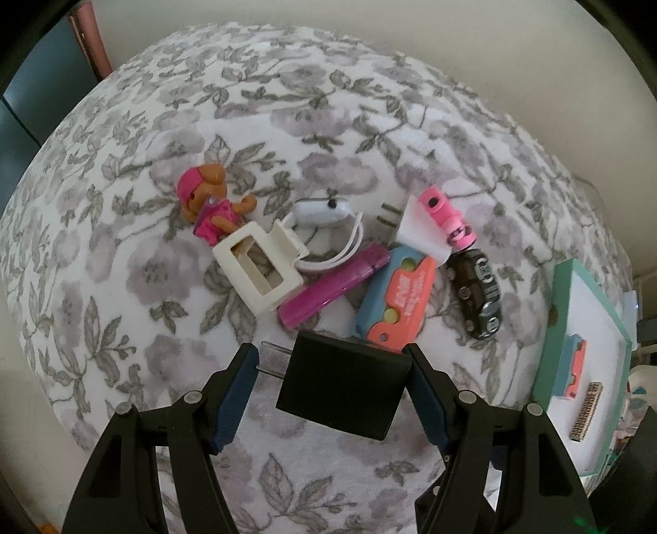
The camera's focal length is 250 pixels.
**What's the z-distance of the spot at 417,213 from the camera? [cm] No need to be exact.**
17 cm

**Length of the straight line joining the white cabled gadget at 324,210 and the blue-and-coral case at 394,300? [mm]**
72 mm

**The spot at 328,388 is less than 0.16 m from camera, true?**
yep

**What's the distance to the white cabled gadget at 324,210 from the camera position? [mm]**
155 mm

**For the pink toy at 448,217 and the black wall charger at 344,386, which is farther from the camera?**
the pink toy

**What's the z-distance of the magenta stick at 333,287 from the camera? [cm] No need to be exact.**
16 cm

